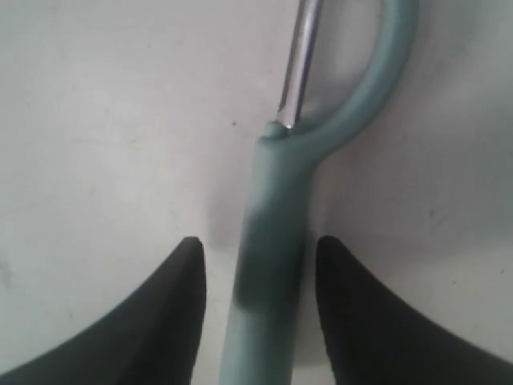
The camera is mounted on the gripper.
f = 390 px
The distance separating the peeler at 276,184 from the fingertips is 3.2 cm.
